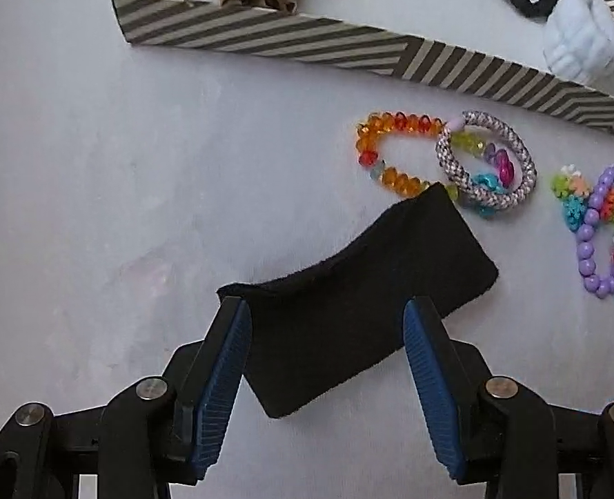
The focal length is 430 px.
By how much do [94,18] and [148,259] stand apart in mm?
147

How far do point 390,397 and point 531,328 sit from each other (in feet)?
0.264

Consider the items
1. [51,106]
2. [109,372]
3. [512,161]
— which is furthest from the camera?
[512,161]

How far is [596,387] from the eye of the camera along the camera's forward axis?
186mm

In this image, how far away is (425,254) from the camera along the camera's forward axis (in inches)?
6.95

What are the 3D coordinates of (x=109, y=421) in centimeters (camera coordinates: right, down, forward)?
(-3.8, 3.4, 7.1)

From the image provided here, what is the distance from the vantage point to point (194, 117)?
0.624ft

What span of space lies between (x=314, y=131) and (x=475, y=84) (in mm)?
92

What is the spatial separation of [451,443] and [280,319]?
0.324ft

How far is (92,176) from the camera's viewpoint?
0.583 ft

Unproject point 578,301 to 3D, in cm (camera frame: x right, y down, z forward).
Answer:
(14.6, 3.2, 19.6)

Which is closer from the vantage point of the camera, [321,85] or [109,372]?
[109,372]

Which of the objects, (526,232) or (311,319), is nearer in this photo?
(311,319)

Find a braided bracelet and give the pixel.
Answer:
(487, 162)

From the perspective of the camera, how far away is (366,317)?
17.0 cm

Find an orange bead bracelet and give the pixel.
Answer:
(383, 149)

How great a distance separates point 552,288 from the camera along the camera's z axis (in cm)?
19.5

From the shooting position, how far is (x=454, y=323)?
18.5cm

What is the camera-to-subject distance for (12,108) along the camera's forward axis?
0.585 feet

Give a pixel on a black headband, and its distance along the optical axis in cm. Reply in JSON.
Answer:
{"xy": [357, 308], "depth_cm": 17.0}

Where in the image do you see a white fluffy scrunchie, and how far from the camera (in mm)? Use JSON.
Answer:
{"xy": [584, 38], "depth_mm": 191}

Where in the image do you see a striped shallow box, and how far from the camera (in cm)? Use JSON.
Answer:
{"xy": [370, 53], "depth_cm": 18.9}
